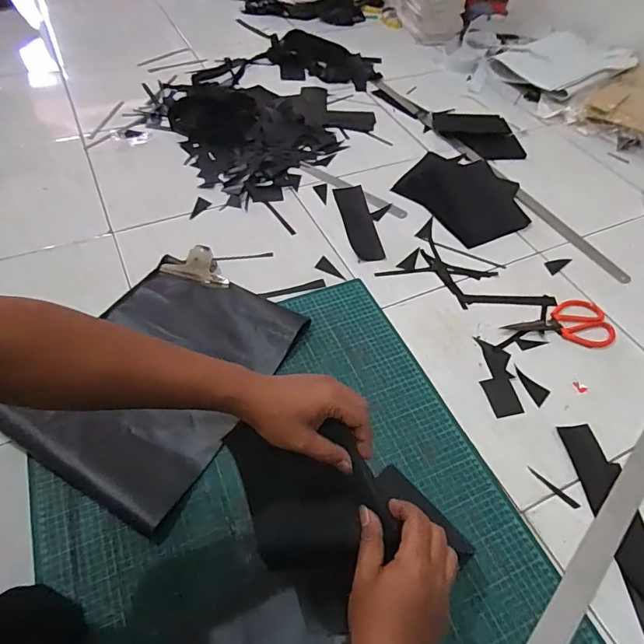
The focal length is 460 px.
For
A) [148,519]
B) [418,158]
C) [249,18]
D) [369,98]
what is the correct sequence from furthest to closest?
[249,18]
[369,98]
[418,158]
[148,519]

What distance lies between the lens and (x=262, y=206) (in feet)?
3.391

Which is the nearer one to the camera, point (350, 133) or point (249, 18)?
point (350, 133)

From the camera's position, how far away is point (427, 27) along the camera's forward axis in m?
1.644

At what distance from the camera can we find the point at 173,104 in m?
1.269

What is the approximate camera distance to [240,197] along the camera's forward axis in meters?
1.050

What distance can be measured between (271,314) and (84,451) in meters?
0.353

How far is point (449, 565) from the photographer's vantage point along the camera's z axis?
1.307 ft

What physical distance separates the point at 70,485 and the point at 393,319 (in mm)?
579

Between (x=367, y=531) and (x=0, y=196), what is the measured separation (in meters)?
1.071

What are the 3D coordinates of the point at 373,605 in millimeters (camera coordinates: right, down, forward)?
(41, 222, 361)

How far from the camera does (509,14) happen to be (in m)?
1.702

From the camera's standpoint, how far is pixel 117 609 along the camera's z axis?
1.805ft

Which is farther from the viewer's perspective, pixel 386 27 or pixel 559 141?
pixel 386 27

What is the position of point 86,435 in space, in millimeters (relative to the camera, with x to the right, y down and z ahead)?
(-334, 162, 654)

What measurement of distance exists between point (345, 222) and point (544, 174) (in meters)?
0.552

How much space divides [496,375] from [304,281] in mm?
389

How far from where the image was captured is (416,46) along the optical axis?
5.434ft

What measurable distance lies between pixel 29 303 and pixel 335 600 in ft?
1.505

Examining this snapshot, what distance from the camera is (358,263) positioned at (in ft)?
3.092

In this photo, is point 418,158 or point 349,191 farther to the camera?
point 418,158

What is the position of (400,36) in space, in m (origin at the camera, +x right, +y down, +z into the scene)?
(0.290, -1.057, 1.712)

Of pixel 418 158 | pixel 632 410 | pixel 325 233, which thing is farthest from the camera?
pixel 418 158
